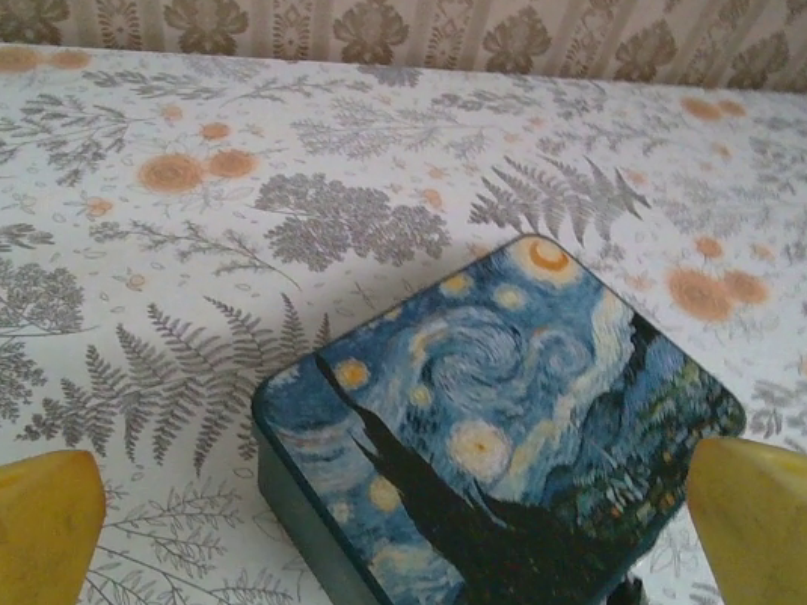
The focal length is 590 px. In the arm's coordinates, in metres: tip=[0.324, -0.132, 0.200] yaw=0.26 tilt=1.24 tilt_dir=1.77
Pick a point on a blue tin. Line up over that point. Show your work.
Blue tin: at (498, 454)
Going straight down, the gripper lands: below the image
Error right in the image ≈ 0.060 m
Error up in the image ≈ 0.059 m
Image right, in the arm's axes = (cos(yaw), sin(yaw)) = (cos(0.26), sin(0.26)) = (0.966, 0.257)
Image up, in the arm's axes = (-sin(yaw), cos(yaw)) = (-0.257, 0.966)
Move = error right × image right + error up × image up = 0.060 × (0.966, 0.257) + 0.059 × (-0.257, 0.966) = (0.043, 0.072) m
Target = tip + move = (0.324, -0.132) + (0.043, 0.072) = (0.367, -0.060) m
Length of the move = √(0.043² + 0.072²) = 0.084 m
Lined up before the move (within 0.02 m)? 0.084 ≥ 0.02, so no
